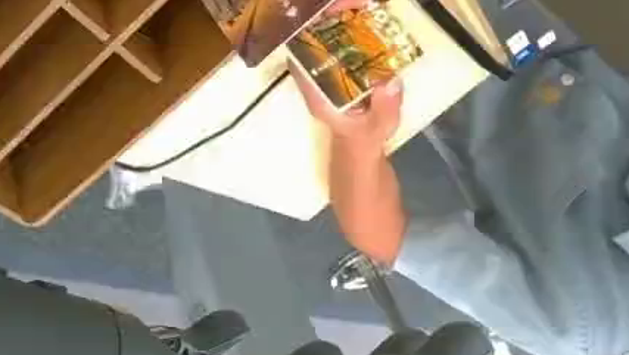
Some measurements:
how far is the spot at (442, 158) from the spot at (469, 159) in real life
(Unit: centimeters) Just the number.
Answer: 4.8
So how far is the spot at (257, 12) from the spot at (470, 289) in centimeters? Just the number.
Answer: 61.5
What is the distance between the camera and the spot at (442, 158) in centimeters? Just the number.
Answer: 97.9
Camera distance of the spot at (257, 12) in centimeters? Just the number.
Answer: 23.5
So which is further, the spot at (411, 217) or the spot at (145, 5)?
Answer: spot at (411, 217)
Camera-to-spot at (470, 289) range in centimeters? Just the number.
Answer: 77.8
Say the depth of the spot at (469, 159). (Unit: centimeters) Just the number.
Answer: 94.3
